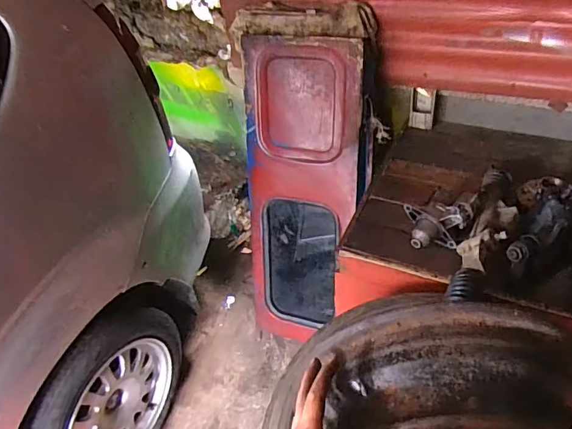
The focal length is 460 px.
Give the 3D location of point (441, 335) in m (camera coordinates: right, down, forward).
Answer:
(0.165, 0.128, 0.473)

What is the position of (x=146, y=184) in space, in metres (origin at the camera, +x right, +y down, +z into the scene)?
(-0.398, -0.085, 1.339)

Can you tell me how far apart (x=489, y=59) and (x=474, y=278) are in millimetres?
642

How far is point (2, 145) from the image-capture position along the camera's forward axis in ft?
3.180

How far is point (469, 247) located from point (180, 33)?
4.500 ft

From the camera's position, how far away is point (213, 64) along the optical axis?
5.575ft

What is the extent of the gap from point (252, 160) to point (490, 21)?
74.9 cm

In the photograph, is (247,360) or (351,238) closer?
(351,238)

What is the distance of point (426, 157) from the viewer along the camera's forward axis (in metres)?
1.269

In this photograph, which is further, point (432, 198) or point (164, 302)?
point (164, 302)

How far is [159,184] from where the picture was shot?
4.538 feet

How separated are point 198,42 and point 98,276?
3.314ft

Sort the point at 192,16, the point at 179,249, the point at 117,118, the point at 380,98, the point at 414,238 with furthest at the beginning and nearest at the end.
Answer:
the point at 192,16 > the point at 179,249 > the point at 380,98 > the point at 117,118 > the point at 414,238

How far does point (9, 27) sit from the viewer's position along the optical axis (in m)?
0.977

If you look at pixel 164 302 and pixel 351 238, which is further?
pixel 164 302

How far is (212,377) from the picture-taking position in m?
1.696

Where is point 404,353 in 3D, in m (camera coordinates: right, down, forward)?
(0.124, 0.145, 0.470)

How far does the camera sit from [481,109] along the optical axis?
128.2 cm

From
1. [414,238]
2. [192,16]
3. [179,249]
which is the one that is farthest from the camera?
[192,16]

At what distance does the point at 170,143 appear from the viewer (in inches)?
56.54

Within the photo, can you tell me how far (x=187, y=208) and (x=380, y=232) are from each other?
2.393 ft

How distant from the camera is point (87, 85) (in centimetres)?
113.9

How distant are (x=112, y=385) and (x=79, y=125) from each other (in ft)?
2.365
